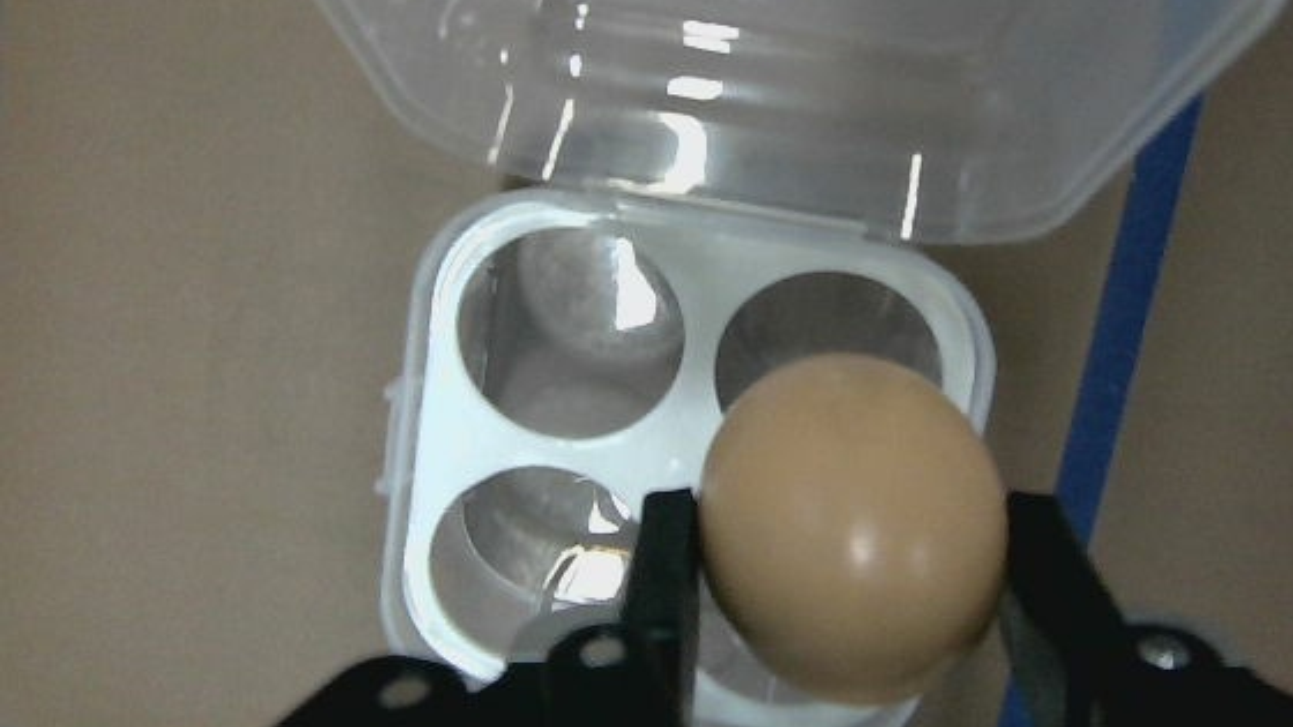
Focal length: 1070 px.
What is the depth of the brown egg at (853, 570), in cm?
13.7
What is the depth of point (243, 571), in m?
0.238
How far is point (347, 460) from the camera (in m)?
0.231
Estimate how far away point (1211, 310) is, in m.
0.217
